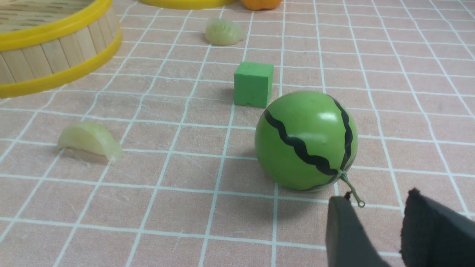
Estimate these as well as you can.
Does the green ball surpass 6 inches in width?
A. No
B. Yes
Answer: A
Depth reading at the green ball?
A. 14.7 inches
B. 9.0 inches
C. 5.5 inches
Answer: B
